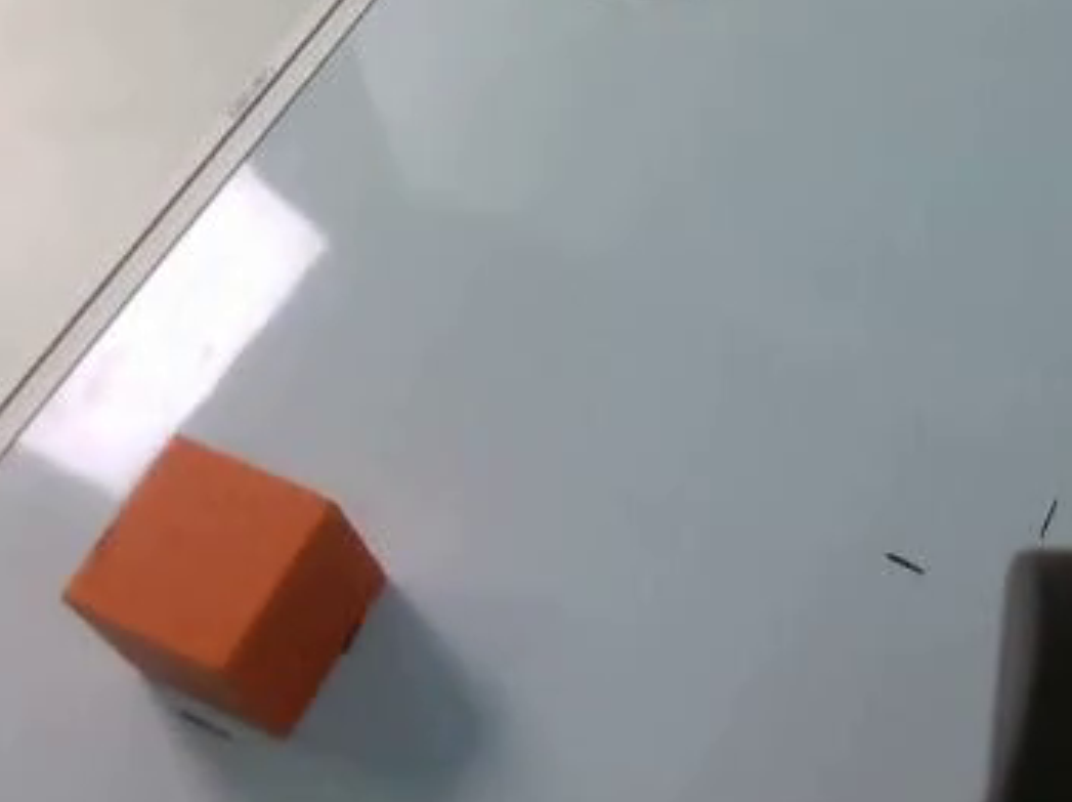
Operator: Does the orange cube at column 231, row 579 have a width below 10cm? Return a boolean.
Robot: true
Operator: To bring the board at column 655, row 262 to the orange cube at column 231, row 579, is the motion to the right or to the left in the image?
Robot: left
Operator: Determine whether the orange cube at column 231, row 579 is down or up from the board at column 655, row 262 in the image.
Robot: down
